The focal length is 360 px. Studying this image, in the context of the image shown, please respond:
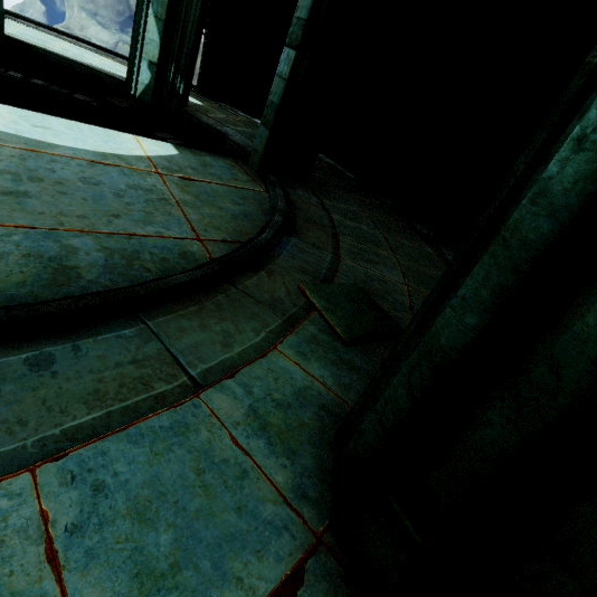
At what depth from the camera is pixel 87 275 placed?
2568 millimetres

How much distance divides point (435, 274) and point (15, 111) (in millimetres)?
5921

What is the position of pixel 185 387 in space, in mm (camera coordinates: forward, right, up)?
(2052, -631, -490)

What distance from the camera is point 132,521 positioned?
1.47 meters

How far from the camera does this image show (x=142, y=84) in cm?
710

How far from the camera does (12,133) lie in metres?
3.90

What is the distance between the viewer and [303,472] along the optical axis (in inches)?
75.2

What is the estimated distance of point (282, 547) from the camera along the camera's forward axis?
160 centimetres

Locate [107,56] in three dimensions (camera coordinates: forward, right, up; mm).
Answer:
(9608, -5229, 6671)

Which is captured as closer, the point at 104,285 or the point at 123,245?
the point at 104,285

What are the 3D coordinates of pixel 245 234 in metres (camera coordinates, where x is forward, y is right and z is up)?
(4.05, -0.60, 0.74)

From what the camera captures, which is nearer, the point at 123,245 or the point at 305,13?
the point at 123,245

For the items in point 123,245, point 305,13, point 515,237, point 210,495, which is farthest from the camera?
point 305,13

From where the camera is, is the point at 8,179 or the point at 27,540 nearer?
the point at 27,540

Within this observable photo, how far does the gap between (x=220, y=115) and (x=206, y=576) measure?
373 inches

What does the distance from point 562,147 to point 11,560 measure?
7.30 feet

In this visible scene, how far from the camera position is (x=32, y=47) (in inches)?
277

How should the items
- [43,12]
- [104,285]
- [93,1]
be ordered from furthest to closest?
[43,12], [93,1], [104,285]

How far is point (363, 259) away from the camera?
4599 millimetres

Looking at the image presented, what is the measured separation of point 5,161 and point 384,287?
4.01 meters

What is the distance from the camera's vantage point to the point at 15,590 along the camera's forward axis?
1218mm

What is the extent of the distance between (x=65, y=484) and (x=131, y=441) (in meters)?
0.28

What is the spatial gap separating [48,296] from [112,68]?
8.80 meters
